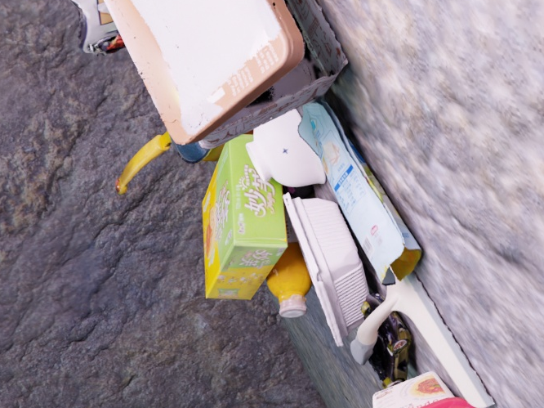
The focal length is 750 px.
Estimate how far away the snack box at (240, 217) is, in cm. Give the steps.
Edge pixels: (242, 134), (247, 300)
True size ≈ 22.2 cm
Apparent size = √((247 − 242)² + (300 − 134)²) = 166 px
Distance = focal length × true size ÷ apparent size = 750 × 22.2 ÷ 166 = 100.3 cm
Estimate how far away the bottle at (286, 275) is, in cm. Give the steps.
Edge pixels: (281, 254), (303, 315)
True size ≈ 8.9 cm
Apparent size = √((303 − 281)² + (315 − 254)²) = 65 px
Distance = focal length × true size ÷ apparent size = 750 × 8.9 ÷ 65 = 102.7 cm
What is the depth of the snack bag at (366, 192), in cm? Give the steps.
Edge pixels: (310, 102), (406, 276)
True size ≈ 17.8 cm
Apparent size = √((406 − 310)² + (276 − 102)²) = 199 px
Distance = focal length × true size ÷ apparent size = 750 × 17.8 ÷ 199 = 67.1 cm
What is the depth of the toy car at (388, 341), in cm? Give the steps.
Edge pixels: (372, 294), (385, 387)
True size ≈ 11.0 cm
Apparent size = √((385 − 372)² + (387 − 294)²) = 94 px
Distance = focal length × true size ÷ apparent size = 750 × 11.0 ÷ 94 = 87.8 cm
